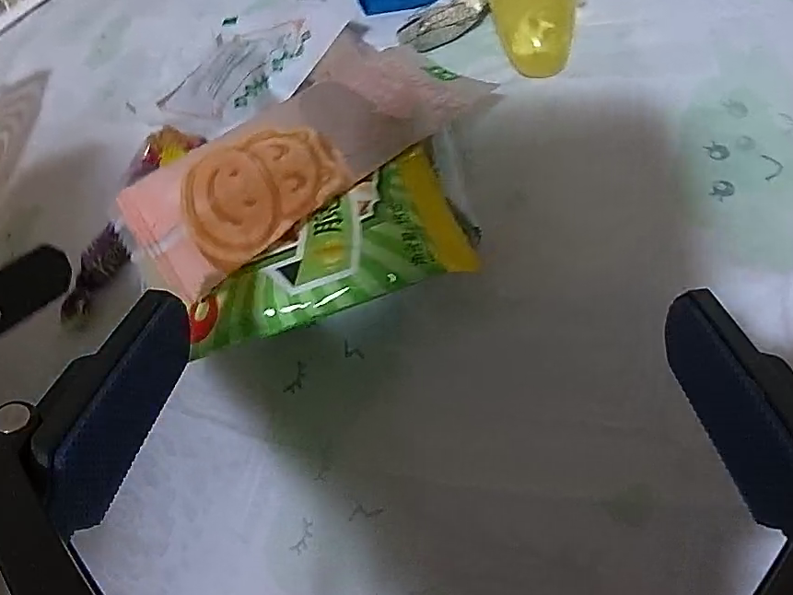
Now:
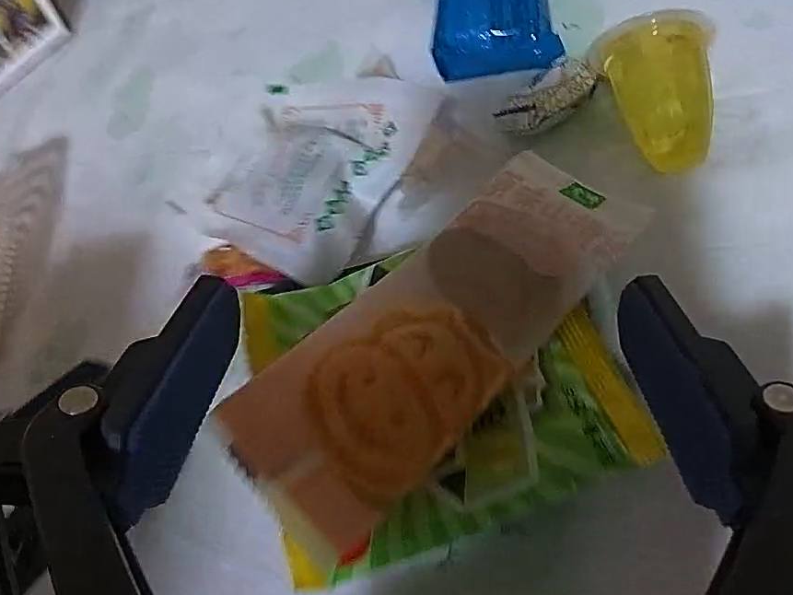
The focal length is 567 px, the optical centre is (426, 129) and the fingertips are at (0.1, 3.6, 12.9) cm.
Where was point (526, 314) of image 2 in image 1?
[367, 140]
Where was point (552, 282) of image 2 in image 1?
[394, 121]
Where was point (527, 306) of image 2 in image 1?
[369, 134]
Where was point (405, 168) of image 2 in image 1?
[314, 66]
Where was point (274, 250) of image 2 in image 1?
[200, 127]
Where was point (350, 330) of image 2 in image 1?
[228, 142]
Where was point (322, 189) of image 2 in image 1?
[244, 76]
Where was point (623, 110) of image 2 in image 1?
[497, 25]
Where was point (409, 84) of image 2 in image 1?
[330, 6]
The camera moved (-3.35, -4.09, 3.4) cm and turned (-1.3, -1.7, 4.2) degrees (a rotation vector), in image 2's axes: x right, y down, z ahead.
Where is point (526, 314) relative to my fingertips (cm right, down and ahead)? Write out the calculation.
Match in image 1: (367, 140)
Lens distortion: small
Without the rotation = (367, 140) rotated by (1.3, 1.7, -4.2) degrees = (384, 131)
Shift in y = 131 - 314 = -183 px
Pixels from centre = 131 - 129 = 2 px
Depth = (focal length * move down - pixels from centre * move ahead) / shift = (567 * (-4.09) - 2 * 3.4) / (-183) = (-2319.03 - 6.8) / (-183) = -2325.83 / (-183) = 12.7 cm
Right of the camera ~ 2.3 cm
Down from the camera ~ 4.3 cm
Offset = (right, down, depth) - fingertips = (2.3, 4.3, 12.7) - (0.1, 3.6, 12.9) = (2.2, 0.7, -0.2) cm
Between the fingers? maybe
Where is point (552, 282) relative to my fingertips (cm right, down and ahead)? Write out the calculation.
Match in image 1: (394, 121)
Lens distortion: small
Without the rotation = (394, 121) rotated by (1.3, 1.7, -4.2) degrees = (410, 110)
Shift in y = 110 - 282 = -172 px
Pixels from centre = 110 - 129 = -19 px
Depth = (focal length * move down - pixels from centre * move ahead) / shift = (567 * (-4.09) - (-19) * 3.4) / (-172) = (-2319.03 - (-64.6)) / (-172) = -2254.43 / (-172) = 13.1 cm
Right of the camera ~ 3.0 cm
Down from the camera ~ 3.7 cm
Offset = (right, down, depth) - fingertips = (3.0, 3.7, 13.1) - (0.1, 3.6, 12.9) = (2.9, 0.1, 0.2) cm
Between the fingers? maybe
